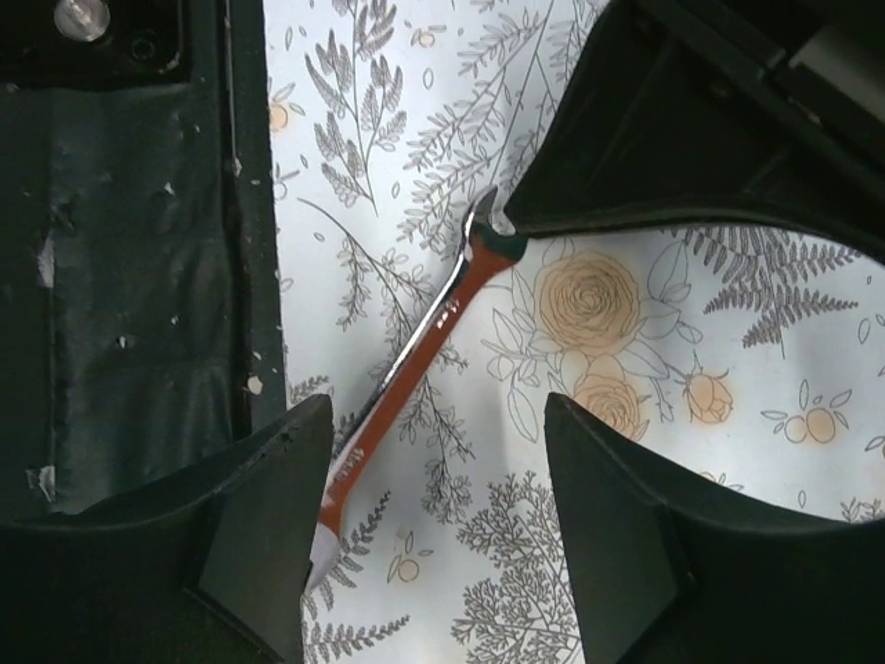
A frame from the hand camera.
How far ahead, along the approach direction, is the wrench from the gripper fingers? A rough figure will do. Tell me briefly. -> Approx. 7 centimetres.
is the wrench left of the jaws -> No.
